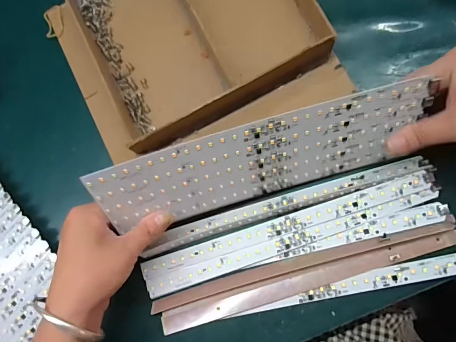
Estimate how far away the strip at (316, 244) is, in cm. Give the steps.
Edges: (147, 287), (444, 206)
True size ≈ 29.1 cm
Size in pixels = √((444 − 147)² + (287 − 206)²) = 308 px
Focal length ≈ 340 px
Distance = focal length × true size / size in pixels = 340 × 29.1 / 308 = 32.1 cm
